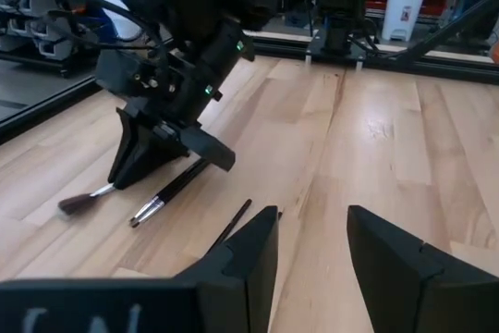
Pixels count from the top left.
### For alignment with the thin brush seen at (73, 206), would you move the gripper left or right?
left

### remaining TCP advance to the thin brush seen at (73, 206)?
0.163 m

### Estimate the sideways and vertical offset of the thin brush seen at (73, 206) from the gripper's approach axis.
left by 0.221 m and down by 0.078 m

